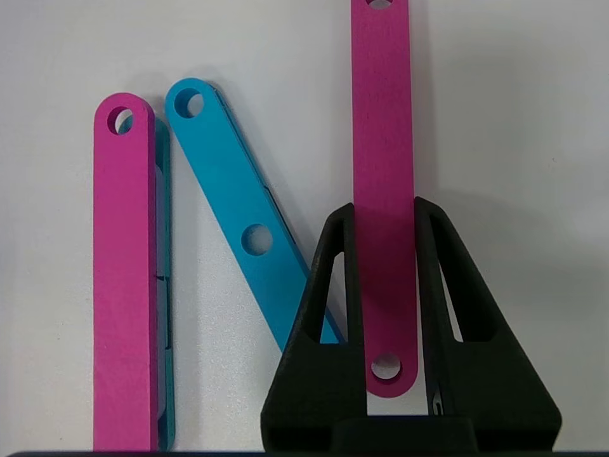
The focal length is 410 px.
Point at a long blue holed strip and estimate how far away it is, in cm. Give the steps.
Location: (206, 131)
Opposite edges: (218, 221), (271, 196)
Apparent span = sqrt((271 - 218)^2 + (221 - 196)^2) = 59 px
Real span ≈ 1.9 cm
Distance = focal length * real span / apparent span = 410 * 1.9 / 59 = 13.2 cm
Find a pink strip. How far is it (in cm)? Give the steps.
Location: (381, 51)
Opposite edges: (354, 199), (413, 197)
Apparent span = sqrt((413 - 354)^2 + (199 - 197)^2) = 59 px
Real span ≈ 1.8 cm
Distance = focal length * real span / apparent span = 410 * 1.8 / 59 = 12.5 cm
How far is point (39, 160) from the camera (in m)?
0.149
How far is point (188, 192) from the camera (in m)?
0.141
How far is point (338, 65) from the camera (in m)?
0.136
